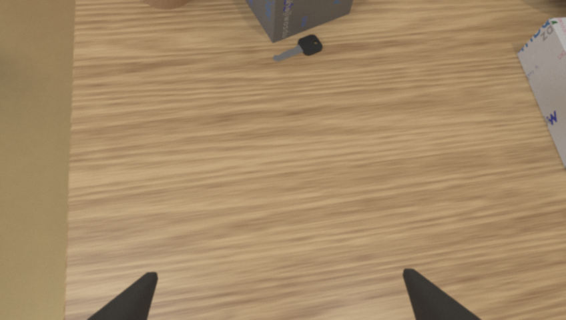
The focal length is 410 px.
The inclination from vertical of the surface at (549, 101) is 0°.
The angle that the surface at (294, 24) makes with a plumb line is 0°.
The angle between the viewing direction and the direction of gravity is 24°.
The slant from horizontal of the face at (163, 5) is 85°.
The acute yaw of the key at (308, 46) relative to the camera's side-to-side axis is 28°.
